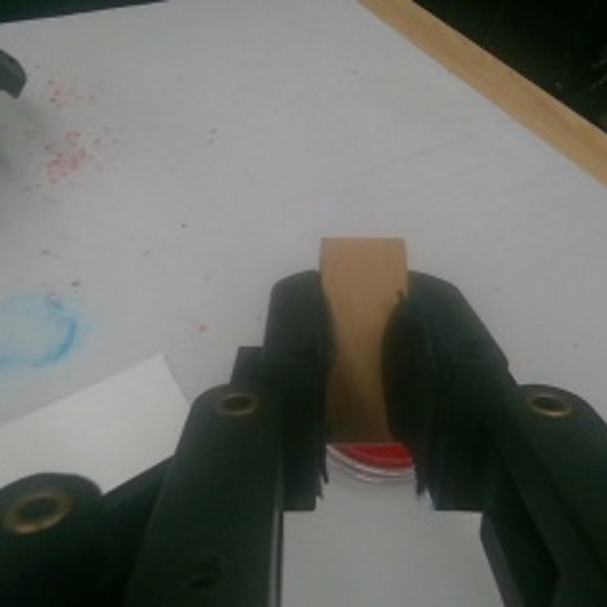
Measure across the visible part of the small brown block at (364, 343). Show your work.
True size ≈ 3.6 cm
Edge pixels: (364, 239), (364, 441)
Size in pixels = 441 − 239 = 202 px
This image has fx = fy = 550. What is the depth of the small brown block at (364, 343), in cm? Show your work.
Depth = focal length × true size / size in pixels = 550 × 3.6 / 202 = 9.8 cm
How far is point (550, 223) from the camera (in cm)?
36.9
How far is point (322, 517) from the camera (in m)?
0.229
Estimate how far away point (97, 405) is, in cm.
24.6
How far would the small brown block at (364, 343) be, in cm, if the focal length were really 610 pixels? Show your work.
Depth = focal length × true size / size in pixels = 610 × 3.6 / 202 = 10.9 cm
